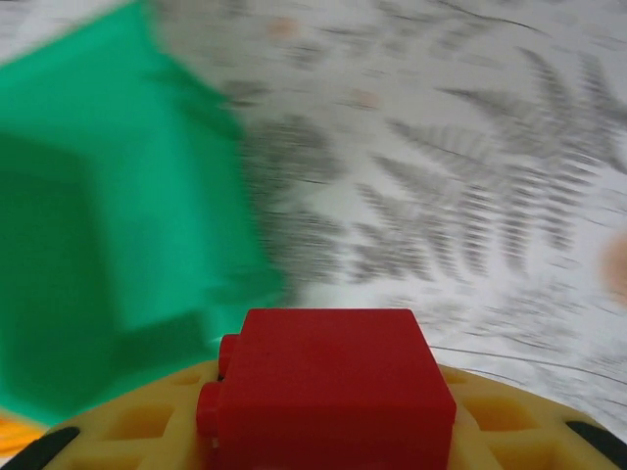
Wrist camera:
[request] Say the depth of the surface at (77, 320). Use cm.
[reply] ~19.7 centimetres
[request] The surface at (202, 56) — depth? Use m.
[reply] ~0.231 metres
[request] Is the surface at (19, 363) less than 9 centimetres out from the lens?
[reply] no
